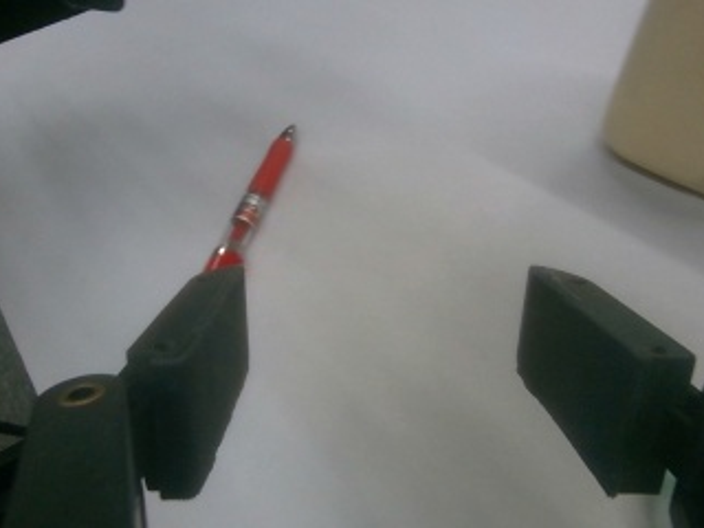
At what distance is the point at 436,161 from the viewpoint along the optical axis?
0.240 meters

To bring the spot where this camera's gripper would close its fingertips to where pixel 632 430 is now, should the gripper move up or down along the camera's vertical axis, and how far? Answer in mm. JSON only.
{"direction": "down", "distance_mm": 18}

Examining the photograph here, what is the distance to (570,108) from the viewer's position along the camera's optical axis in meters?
0.256

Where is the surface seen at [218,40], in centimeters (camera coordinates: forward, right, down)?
(32.8, -9.2, -15.5)

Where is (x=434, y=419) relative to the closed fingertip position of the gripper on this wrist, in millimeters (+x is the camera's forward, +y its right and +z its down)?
(51, 22, 46)

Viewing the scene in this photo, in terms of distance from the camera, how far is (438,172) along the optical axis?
9.24 inches

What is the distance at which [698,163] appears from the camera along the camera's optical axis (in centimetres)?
19.8

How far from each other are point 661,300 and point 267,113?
21.5cm

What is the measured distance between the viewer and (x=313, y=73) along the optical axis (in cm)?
29.4

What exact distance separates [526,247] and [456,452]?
0.301 ft

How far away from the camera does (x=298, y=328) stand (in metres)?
0.189

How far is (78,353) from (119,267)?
0.140 feet

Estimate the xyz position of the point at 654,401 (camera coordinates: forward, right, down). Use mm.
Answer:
(69, 43, 20)

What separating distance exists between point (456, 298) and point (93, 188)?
0.195 meters

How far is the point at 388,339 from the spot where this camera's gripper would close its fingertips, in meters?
0.074

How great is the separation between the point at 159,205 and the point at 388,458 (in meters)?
0.163

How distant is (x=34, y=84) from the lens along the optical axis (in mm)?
313

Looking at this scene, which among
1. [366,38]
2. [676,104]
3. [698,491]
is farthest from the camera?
[366,38]

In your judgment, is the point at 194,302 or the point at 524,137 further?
the point at 524,137

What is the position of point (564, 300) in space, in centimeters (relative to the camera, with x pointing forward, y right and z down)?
(8.6, 3.8, 0.7)

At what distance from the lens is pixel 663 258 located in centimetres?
19.5

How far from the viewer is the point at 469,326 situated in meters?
0.184

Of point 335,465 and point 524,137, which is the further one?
point 524,137

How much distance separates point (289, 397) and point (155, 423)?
0.355 feet

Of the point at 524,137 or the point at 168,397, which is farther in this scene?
the point at 524,137

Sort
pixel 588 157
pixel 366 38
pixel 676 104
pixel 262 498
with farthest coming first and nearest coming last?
pixel 366 38 → pixel 588 157 → pixel 676 104 → pixel 262 498

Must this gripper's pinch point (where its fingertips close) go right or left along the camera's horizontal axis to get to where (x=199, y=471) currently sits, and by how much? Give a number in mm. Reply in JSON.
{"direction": "left", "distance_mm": 29}
